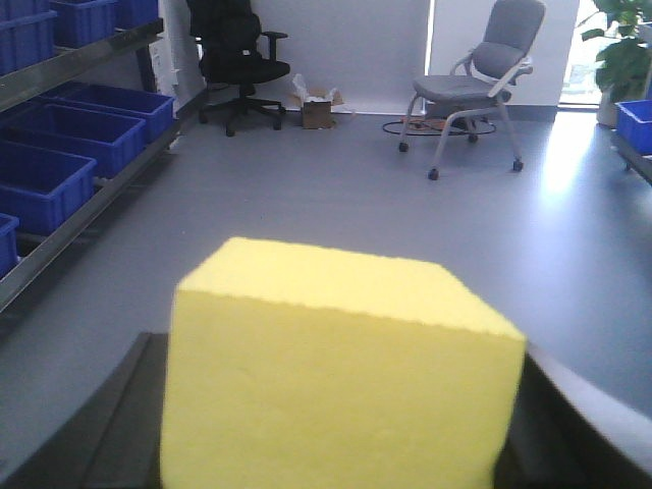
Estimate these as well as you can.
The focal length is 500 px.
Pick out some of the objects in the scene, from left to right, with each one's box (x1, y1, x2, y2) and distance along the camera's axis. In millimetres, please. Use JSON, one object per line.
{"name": "blue plastic bin", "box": [0, 142, 96, 235], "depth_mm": 2043}
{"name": "blue plastic bin", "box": [0, 11, 56, 75], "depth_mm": 1599}
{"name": "blue plastic bin", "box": [0, 214, 19, 277], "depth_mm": 1579}
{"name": "metal shelf rack", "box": [0, 18, 180, 312], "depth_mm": 1600}
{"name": "blue plastic bin", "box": [2, 104, 145, 178], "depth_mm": 2195}
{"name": "blue plastic bin", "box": [58, 85, 174, 144], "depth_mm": 2624}
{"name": "black office chair", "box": [186, 0, 290, 137], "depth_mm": 3295}
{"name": "cardboard box", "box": [291, 89, 343, 129], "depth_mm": 3550}
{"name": "gray office chair", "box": [398, 0, 546, 180], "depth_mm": 2823}

